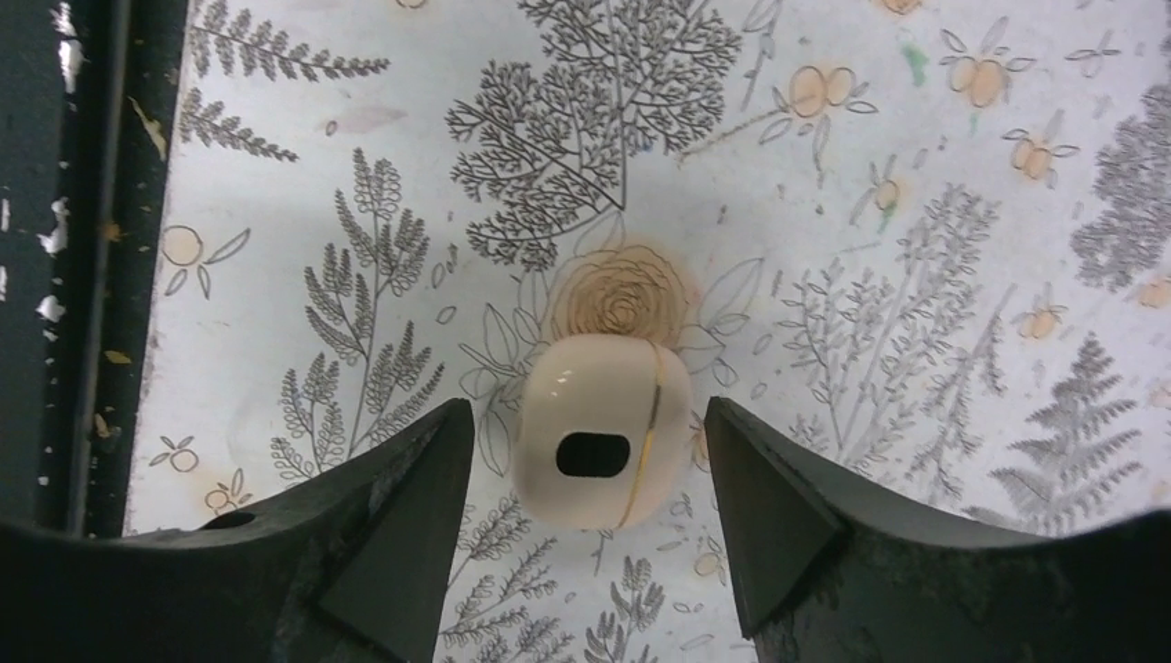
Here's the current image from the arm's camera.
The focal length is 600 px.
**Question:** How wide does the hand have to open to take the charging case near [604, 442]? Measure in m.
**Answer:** 0.045m wide.

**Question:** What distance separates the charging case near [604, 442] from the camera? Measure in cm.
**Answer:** It's roughly 14.8cm from the lens.

